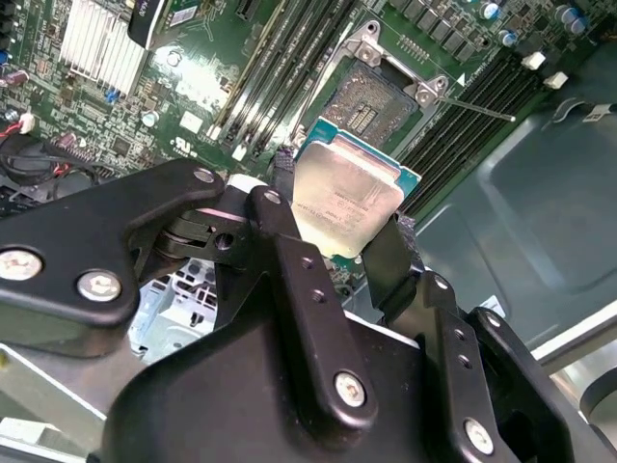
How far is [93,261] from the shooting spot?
0.064 m

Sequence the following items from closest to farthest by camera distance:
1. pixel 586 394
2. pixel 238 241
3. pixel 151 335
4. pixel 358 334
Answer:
pixel 358 334
pixel 238 241
pixel 151 335
pixel 586 394

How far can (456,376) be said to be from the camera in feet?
0.254

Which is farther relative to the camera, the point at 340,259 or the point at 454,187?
the point at 454,187

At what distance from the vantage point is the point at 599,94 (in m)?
0.213

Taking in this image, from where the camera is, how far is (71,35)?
227 mm

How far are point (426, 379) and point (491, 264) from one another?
0.163 m

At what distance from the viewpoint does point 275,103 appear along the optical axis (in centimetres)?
25.2

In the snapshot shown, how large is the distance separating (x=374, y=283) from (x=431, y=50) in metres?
0.164

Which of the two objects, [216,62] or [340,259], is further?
[216,62]

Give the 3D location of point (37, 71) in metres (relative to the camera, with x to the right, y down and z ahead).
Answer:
(-0.177, -0.103, 0.248)

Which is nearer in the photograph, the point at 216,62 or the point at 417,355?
the point at 417,355

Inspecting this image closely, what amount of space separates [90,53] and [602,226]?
0.298 metres

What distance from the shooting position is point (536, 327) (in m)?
0.174

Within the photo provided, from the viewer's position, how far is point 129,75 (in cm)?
24.1

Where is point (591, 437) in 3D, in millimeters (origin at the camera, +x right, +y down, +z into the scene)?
(63, 46, 83)

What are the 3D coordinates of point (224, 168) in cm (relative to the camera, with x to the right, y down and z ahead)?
(-6.1, -4.5, 28.4)

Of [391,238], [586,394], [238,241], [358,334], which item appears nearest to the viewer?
[358,334]

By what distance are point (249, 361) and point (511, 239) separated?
20.0 cm

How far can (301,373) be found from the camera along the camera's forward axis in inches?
2.50

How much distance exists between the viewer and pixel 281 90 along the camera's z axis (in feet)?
0.809

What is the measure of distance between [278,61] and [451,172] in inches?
5.64
